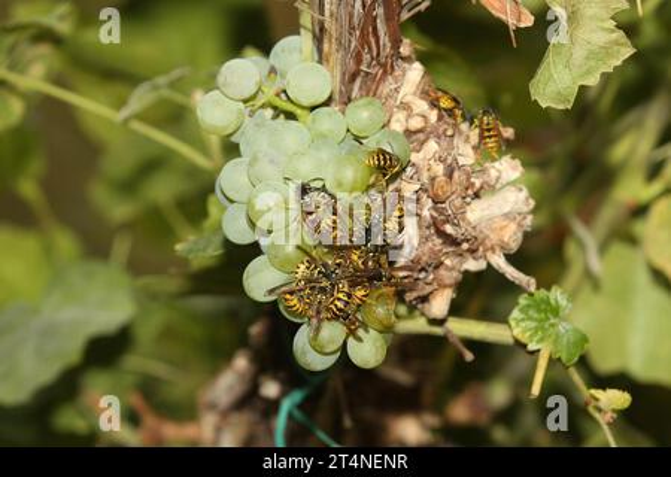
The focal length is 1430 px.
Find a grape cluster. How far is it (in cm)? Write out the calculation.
Pixel: (287, 167)
Endpoints: (275, 45), (334, 361)
Size in the image = sqrt((334 - 275)**2 + (361 - 45)**2) = 321 px
Physical size ~ 9.7 cm
Depth = focal length * physical size / size in the image = 1430 * 9.7 / 321 = 43.2 cm
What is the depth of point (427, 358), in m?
0.61
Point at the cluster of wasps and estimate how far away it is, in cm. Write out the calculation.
Pixel: (340, 258)
Endpoints: (312, 333), (380, 148)
Size in the image = sqrt((380 - 312)**2 + (333 - 148)**2) = 197 px
Physical size ~ 5.9 cm
Depth = focal length * physical size / size in the image = 1430 * 5.9 / 197 = 42.8 cm
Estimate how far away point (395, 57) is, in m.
0.44
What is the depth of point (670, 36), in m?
0.61
